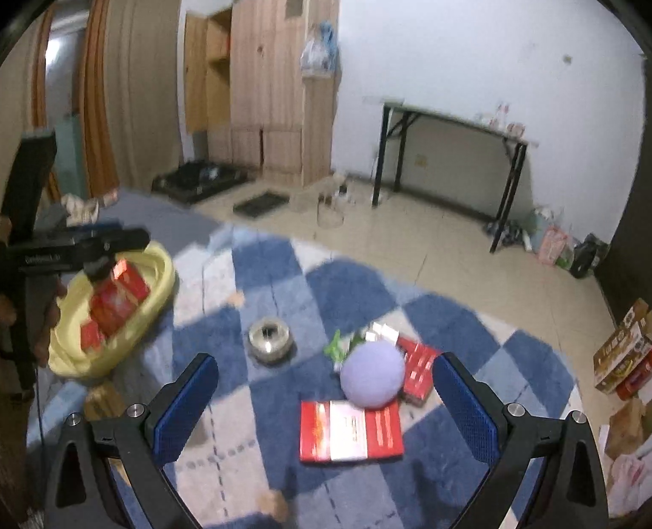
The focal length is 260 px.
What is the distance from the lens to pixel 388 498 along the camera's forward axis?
0.15 metres

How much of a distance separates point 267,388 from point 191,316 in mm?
165

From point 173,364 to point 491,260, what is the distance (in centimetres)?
167.0

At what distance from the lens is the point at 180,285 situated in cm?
39.1

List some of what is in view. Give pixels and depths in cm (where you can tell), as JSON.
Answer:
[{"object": "lavender ball", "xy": [373, 375], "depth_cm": 20.8}, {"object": "wooden cabinet", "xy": [270, 95], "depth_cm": 175.3}, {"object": "smaller red pack", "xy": [420, 367], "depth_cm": 23.3}, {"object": "yellow basin", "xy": [160, 260], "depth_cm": 39.8}, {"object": "round metal tin", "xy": [270, 339], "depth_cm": 27.5}, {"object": "black-legged table", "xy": [448, 116]}]

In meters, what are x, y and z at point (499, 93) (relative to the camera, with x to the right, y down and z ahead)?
(1.177, -1.193, 1.248)

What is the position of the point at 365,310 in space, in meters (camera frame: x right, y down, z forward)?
(0.051, 0.059, 0.339)

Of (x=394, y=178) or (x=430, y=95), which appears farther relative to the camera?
(x=394, y=178)

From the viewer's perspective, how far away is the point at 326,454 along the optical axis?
0.580 ft

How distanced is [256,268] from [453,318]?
302 mm

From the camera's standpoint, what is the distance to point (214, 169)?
2.17 m

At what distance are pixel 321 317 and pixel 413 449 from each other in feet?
0.64

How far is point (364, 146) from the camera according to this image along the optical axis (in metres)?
2.06

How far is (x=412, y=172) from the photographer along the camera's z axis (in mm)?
1974

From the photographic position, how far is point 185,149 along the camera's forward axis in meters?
2.17

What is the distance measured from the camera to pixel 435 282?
4.063 feet

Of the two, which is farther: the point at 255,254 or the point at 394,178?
the point at 394,178

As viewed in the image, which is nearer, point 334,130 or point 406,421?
point 406,421
